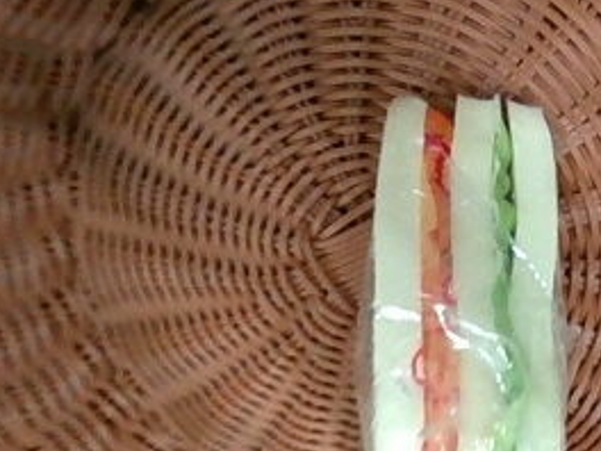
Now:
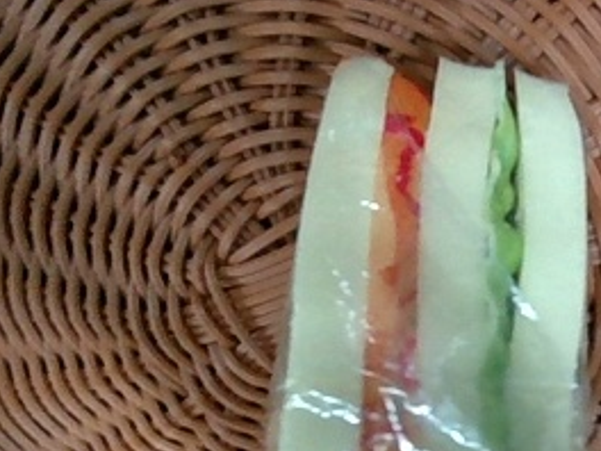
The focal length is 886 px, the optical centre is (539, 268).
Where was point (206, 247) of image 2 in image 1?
[302, 228]
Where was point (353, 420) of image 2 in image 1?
[417, 320]
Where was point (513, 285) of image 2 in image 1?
[511, 239]
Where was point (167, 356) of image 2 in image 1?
[278, 306]
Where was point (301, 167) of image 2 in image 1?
[367, 171]
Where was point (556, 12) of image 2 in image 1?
[533, 58]
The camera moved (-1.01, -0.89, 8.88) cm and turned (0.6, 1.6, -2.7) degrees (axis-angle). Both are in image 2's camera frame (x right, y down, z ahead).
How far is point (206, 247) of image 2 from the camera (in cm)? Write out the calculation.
Match in image 1: (302, 228)
Lens distortion: small
Without the rotation = (302, 228) rotated by (-0.6, -1.6, 2.7) degrees = (277, 225)
Disparity in x = 277 - 206 = 71 px
Pixels from centre = 277 - 539 = -262 px
Depth = (focal length * move right - pixels from centre * move ahead) / disparity = (886 * (-1.01) - (-262) * 8.88) / 71 = (-894.86 - (-2326.56)) / 71 = 1431.7 / 71 = 20.2 cm
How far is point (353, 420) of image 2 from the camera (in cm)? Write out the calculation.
Match in image 1: (417, 320)
Lens distortion: small
Without the rotation = (417, 320) rotated by (-0.6, -1.6, 2.7) degrees = (389, 323)
Disparity in y = 323 - 420 = -97 px
Pixels from centre = 323 - 268 = 55 px
Depth = (focal length * move down - pixels from centre * move ahead) / disparity = (886 * (-0.89) - 55 * 8.88) / (-97) = (-788.54 - 488.4) / (-97) = -1276.94 / (-97) = 13.2 cm
